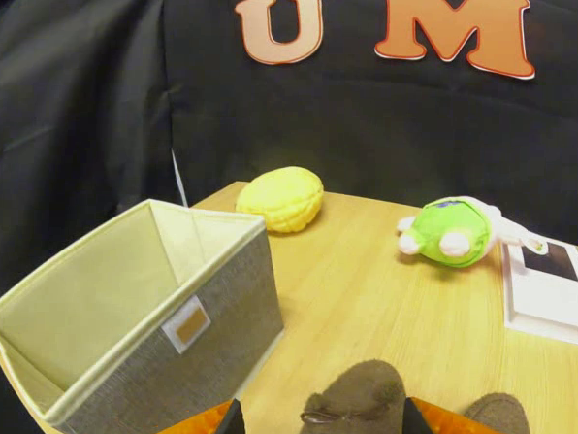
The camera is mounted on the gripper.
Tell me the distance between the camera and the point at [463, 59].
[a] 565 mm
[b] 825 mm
[a] 565 mm
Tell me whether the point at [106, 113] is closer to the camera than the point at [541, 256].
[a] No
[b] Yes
[a] No
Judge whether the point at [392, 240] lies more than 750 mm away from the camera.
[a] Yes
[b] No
[b] No
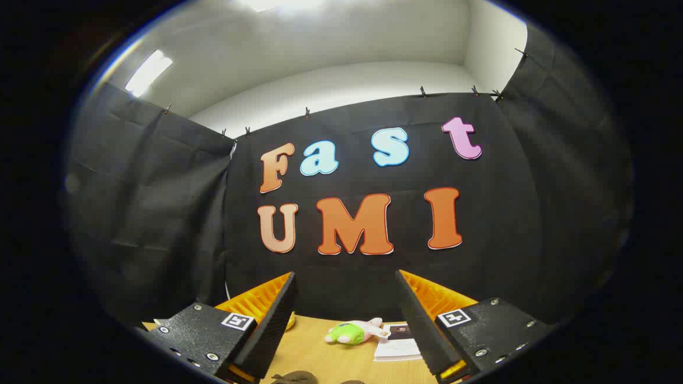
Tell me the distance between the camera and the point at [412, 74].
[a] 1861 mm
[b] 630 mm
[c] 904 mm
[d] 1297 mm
[a] 1861 mm
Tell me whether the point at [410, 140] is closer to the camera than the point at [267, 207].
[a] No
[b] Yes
[b] Yes
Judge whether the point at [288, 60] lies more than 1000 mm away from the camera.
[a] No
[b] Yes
[b] Yes
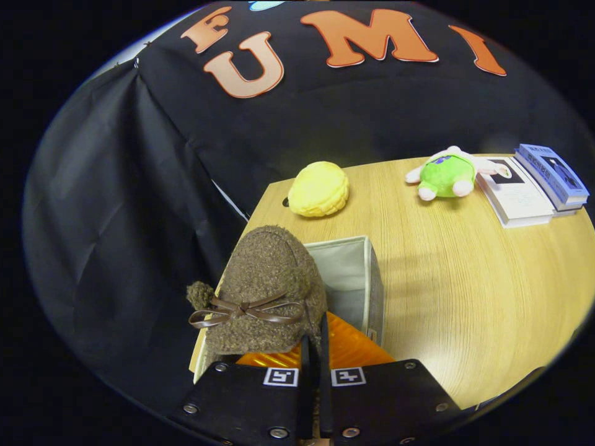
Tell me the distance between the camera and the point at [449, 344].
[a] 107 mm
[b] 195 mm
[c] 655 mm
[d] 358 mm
[b] 195 mm
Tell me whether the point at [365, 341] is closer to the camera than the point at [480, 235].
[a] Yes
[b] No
[a] Yes
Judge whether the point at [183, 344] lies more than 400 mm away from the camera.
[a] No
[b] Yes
[b] Yes
